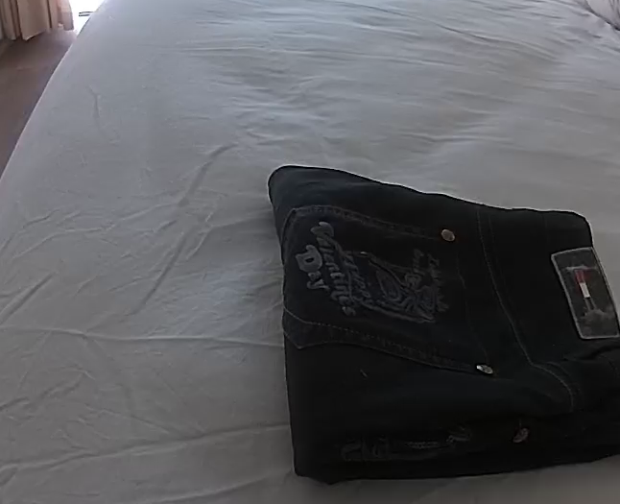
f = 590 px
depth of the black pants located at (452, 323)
About 0.354 meters.
